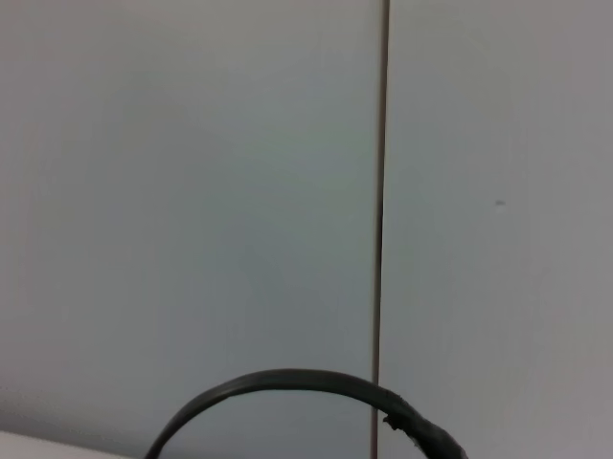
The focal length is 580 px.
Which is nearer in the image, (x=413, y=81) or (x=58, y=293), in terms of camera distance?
(x=413, y=81)

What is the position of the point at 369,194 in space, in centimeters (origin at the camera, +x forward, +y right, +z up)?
(40.0, 3.9, 2.5)

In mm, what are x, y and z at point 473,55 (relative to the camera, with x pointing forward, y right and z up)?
(367, 101, 110)

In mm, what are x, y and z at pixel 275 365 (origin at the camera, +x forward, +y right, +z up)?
(435, -28, -101)

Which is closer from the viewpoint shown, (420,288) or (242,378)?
(420,288)

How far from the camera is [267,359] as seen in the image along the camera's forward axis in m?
0.438

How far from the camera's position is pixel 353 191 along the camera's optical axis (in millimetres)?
403

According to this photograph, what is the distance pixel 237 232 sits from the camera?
44.2 cm

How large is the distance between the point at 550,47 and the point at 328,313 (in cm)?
22.4

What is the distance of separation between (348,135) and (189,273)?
169mm

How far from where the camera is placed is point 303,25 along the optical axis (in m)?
0.408

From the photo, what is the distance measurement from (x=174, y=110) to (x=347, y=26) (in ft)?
0.490

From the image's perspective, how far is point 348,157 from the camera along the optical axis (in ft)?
1.321

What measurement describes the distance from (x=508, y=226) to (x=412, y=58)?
0.125 meters

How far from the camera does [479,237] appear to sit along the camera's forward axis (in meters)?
0.375

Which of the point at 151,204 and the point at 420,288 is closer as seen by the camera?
the point at 420,288

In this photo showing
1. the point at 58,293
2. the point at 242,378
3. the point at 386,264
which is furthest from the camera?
the point at 58,293

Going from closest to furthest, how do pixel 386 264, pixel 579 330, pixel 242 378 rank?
pixel 579 330
pixel 386 264
pixel 242 378

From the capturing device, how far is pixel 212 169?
44.5 centimetres

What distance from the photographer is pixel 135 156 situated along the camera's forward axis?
18.52 inches

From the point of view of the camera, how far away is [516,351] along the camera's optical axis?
372 mm

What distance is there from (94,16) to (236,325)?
0.273 meters

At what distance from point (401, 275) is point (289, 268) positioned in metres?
0.083
